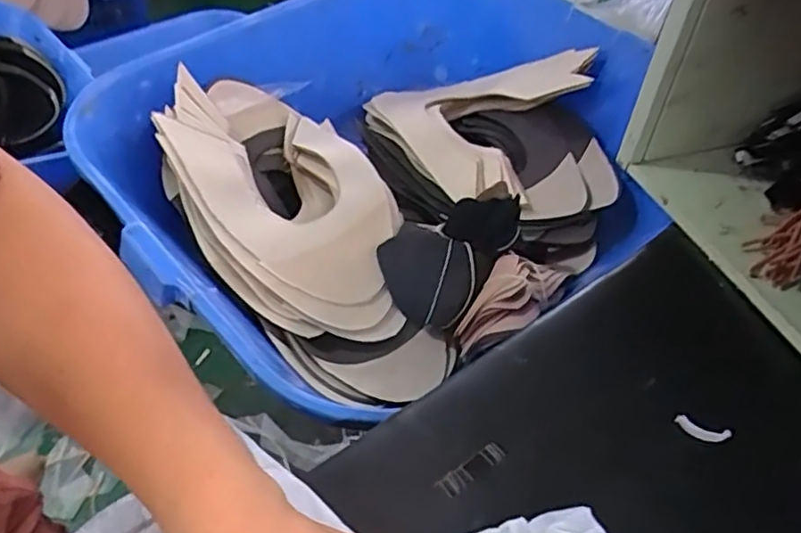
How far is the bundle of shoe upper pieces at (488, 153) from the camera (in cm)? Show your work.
Opposite edges: (370, 159), (610, 161)
Physical size ≈ 29.1 cm
Size in the image = √((610 - 370)² + (161 - 159)²) = 240 px
Focal length ≈ 650 px
Distance = focal length · physical size / size in the image = 650 · 29.1 / 240 = 78.8 cm
